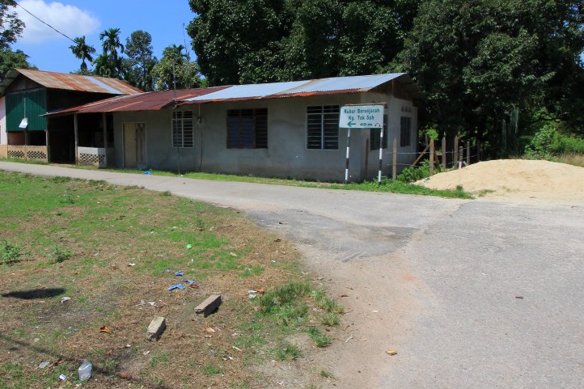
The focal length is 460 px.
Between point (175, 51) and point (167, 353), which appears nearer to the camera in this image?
point (167, 353)

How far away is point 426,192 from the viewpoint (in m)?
14.4

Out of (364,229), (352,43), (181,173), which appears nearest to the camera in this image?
(364,229)

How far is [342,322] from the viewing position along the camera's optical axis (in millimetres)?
4761

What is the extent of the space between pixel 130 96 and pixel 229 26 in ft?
25.4

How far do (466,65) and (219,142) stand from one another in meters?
11.3

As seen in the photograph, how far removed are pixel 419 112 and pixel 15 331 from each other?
21.3m

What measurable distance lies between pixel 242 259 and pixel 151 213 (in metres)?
3.53

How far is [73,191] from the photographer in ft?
40.3

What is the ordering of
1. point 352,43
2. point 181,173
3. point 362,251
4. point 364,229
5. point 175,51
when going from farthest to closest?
point 175,51 → point 352,43 → point 181,173 → point 364,229 → point 362,251

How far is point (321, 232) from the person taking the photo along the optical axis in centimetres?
853

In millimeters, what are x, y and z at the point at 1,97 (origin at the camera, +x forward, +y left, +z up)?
(28022, 19693, 6495)

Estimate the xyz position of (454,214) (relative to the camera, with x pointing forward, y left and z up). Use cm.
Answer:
(1082, -350, -40)

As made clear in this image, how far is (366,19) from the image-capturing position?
78.0 ft

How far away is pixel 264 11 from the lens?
2775 centimetres

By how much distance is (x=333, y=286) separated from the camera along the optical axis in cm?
571

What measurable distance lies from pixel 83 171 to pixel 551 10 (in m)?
21.9

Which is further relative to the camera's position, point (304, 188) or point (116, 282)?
point (304, 188)

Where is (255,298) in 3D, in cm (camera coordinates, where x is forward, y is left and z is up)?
(509, 42, -112)

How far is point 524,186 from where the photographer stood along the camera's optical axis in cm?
1467

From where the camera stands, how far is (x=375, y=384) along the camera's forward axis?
144 inches

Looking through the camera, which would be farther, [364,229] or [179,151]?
[179,151]

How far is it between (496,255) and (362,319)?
3.42 meters
